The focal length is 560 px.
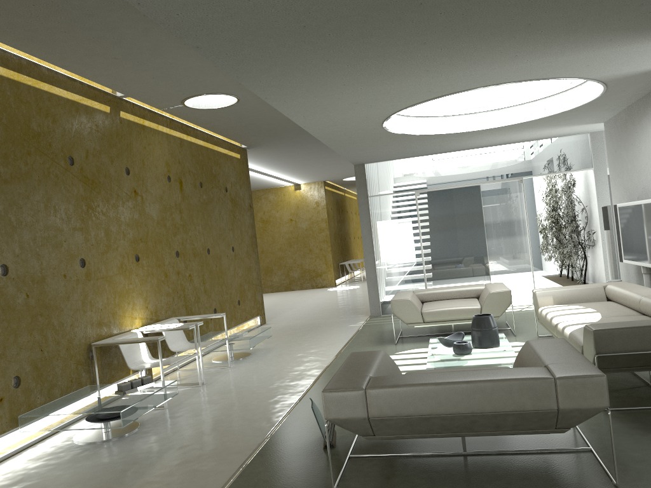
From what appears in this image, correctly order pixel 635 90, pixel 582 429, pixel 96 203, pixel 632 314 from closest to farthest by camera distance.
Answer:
pixel 582 429 → pixel 632 314 → pixel 96 203 → pixel 635 90

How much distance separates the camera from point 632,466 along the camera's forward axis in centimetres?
305

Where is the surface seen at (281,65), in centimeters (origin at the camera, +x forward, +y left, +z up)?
(409, 32, 130)

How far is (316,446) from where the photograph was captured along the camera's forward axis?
387cm

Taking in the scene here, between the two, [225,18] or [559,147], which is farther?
[559,147]

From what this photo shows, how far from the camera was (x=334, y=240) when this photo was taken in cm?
1803

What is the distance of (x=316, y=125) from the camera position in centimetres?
630

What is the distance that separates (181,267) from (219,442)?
12.1ft

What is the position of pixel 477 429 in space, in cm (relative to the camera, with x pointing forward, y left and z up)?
(308, -83, -101)

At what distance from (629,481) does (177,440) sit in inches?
121

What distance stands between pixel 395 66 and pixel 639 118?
4128 mm

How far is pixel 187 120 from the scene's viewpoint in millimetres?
7883

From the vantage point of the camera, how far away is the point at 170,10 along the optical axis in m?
2.99

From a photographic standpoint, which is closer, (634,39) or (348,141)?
(634,39)

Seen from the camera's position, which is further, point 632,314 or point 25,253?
point 632,314

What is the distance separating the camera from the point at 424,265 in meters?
9.70

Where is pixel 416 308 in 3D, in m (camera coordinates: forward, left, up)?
(7.08, -1.15, -0.81)

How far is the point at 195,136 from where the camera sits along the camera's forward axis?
8.40 metres

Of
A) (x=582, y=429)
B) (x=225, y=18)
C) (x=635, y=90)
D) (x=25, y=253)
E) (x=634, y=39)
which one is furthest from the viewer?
(x=635, y=90)

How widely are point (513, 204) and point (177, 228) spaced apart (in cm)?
548

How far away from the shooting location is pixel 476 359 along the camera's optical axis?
504 centimetres

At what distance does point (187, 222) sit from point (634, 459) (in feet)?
20.1

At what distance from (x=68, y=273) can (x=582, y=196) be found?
8.56 m
